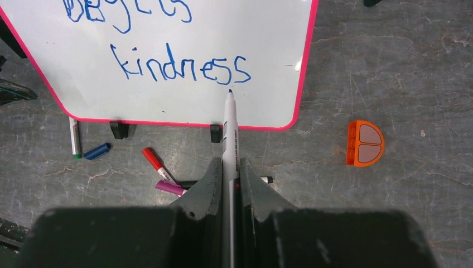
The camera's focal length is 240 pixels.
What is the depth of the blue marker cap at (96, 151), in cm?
37.7
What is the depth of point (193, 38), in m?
0.27
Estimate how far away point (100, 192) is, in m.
0.38
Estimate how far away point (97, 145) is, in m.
0.39
